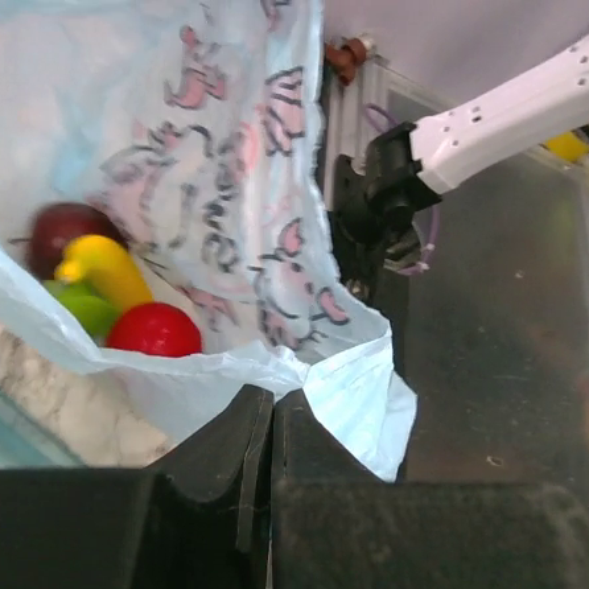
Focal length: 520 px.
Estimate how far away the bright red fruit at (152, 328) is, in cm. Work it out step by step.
Real size ≈ 5.8 cm
Opposite edges: (117, 323), (199, 335)
Size in pixels = sqrt((199 - 117)^2 + (335 - 323)^2) = 83 px
Distance = focal length * real size / size in pixels = 520 * 5.8 / 83 = 36.3 cm
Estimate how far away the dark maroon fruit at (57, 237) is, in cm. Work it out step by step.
Real size ≈ 6.0 cm
Opposite edges: (27, 250), (108, 218)
Size in pixels = sqrt((108 - 27)^2 + (250 - 218)^2) = 87 px
Distance = focal length * real size / size in pixels = 520 * 6.0 / 87 = 35.9 cm
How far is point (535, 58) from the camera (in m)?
0.736
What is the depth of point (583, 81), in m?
0.402
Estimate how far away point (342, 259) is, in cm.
61.0
